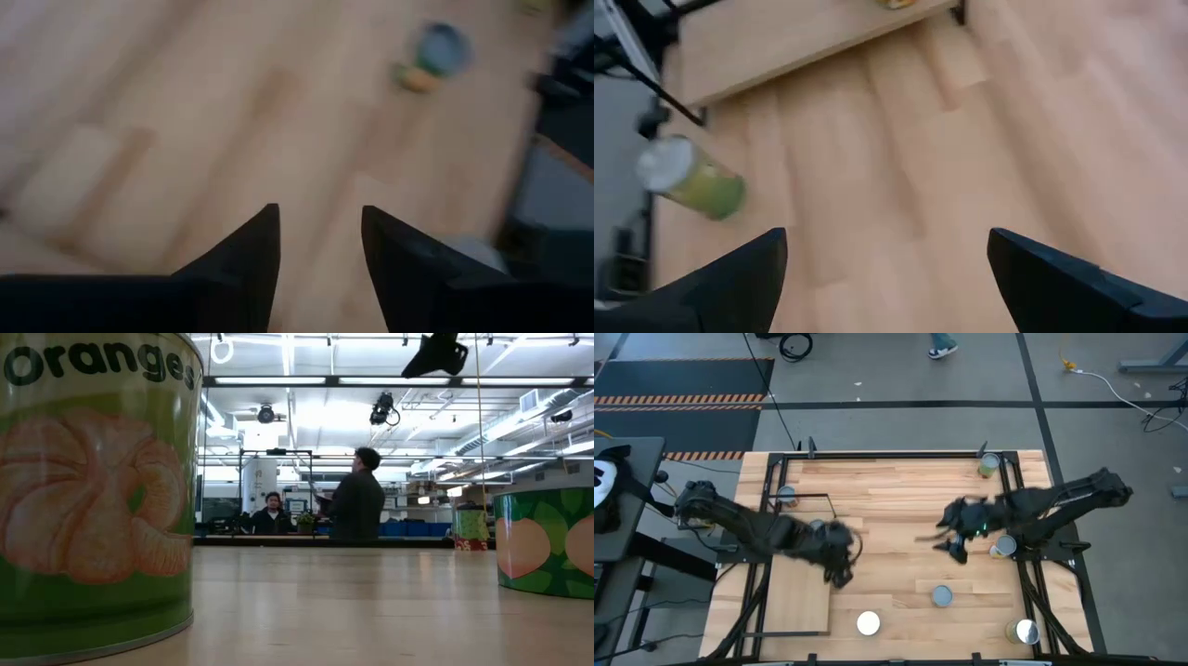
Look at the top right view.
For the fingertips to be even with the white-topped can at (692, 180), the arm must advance 0.226 m.
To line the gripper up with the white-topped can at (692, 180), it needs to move 0.186 m to the left.
